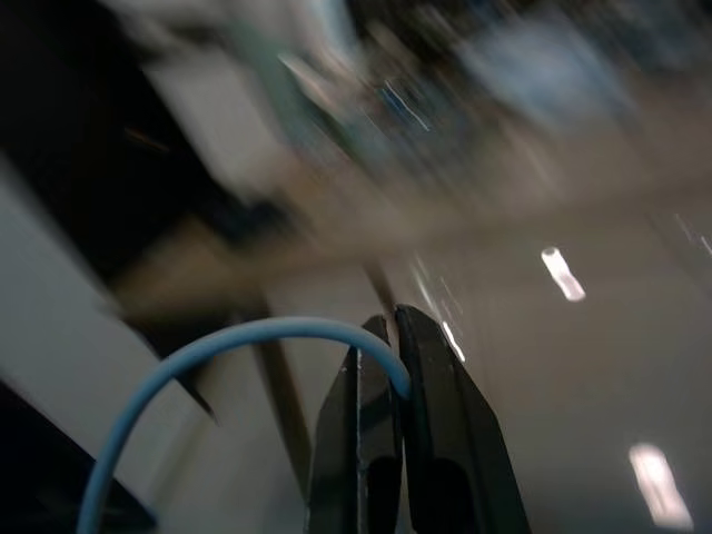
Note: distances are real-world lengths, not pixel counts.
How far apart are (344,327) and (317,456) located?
0.023m

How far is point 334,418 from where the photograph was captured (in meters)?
0.075

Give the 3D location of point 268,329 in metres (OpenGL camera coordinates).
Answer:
(-0.016, -0.013, -0.084)

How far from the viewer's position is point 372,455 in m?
0.069

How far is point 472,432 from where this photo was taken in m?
0.070

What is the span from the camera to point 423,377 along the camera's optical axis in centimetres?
7.7

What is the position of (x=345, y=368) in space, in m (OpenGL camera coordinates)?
(-0.002, -0.020, -0.083)

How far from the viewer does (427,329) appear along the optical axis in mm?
88

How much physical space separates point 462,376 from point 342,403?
22 mm

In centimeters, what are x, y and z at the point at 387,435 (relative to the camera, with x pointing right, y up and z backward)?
(0.5, -2.7, -7.1)

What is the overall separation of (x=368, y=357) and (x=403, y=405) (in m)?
0.011

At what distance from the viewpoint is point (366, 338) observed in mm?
82

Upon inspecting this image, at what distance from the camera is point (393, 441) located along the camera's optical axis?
0.071 metres

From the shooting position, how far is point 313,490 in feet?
0.219

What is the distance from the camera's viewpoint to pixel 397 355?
0.284ft

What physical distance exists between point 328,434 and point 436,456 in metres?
0.017
